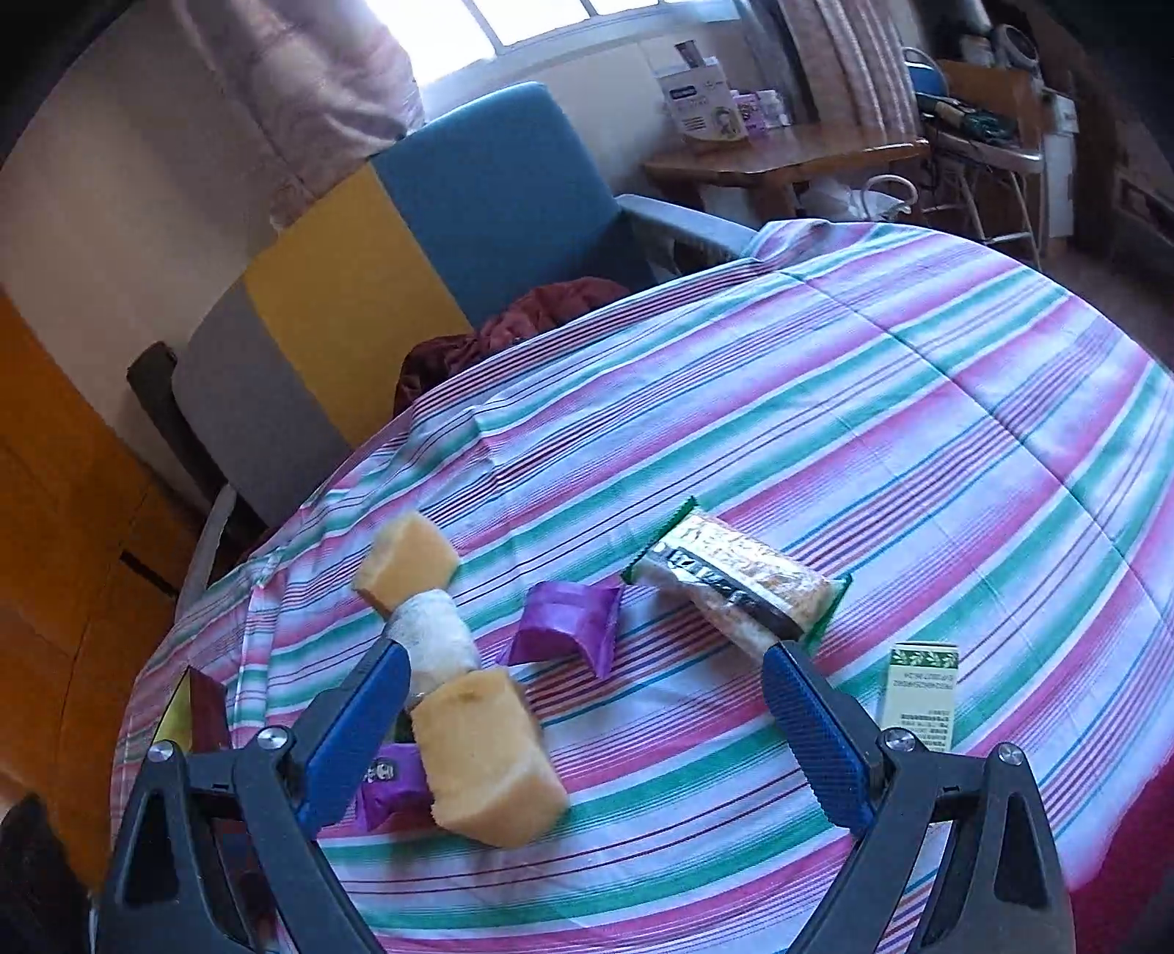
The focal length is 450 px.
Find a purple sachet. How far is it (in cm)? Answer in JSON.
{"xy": [564, 617], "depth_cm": 21.6}
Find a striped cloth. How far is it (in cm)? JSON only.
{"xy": [899, 405], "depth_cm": 23.7}
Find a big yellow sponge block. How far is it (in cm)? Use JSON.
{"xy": [499, 793], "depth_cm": 16.0}
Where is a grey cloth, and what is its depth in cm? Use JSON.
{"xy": [242, 398], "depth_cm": 80.4}
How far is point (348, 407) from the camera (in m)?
0.866
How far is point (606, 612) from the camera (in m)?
0.225
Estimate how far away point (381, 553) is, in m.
0.272
